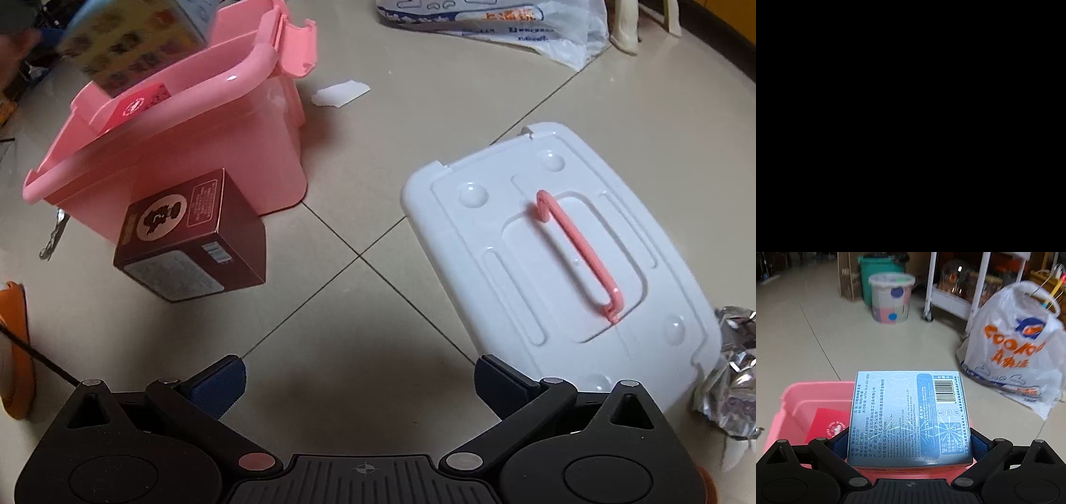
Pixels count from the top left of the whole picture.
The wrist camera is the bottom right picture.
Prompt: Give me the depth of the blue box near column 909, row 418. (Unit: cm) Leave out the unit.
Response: 12

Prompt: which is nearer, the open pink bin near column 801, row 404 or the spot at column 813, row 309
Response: open pink bin near column 801, row 404

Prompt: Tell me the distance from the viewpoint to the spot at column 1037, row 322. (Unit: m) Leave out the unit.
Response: 0.35

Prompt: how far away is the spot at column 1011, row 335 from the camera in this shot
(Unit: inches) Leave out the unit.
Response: 15

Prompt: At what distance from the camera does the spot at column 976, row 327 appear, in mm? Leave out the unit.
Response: 436

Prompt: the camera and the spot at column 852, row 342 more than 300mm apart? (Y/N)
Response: Y.

